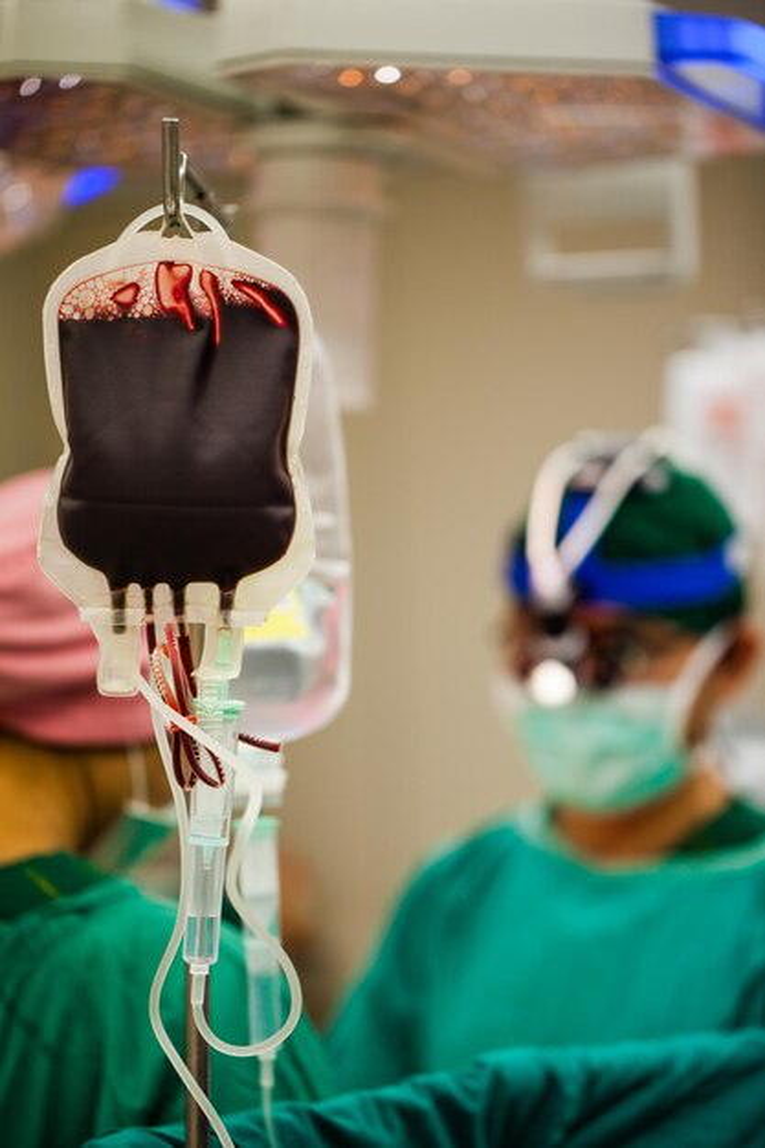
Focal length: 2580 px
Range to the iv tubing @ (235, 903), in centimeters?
roughly 115.8 cm
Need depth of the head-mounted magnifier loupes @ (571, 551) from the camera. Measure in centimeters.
roughly 192.1 cm
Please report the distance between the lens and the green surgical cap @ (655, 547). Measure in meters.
roughly 1.906 m
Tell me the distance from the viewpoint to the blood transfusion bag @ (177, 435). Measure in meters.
roughly 1.121 m
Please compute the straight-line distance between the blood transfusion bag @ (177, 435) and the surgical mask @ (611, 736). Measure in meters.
roughly 0.850 m
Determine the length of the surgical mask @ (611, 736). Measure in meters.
roughly 0.174 m
